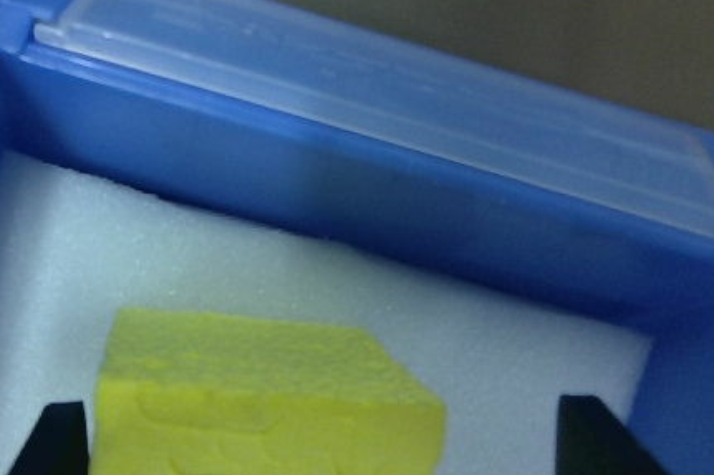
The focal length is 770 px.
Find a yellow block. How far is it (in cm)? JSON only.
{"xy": [260, 429], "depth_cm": 12.4}
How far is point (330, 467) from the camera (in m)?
0.12
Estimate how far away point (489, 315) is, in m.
0.19
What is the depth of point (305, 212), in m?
0.18
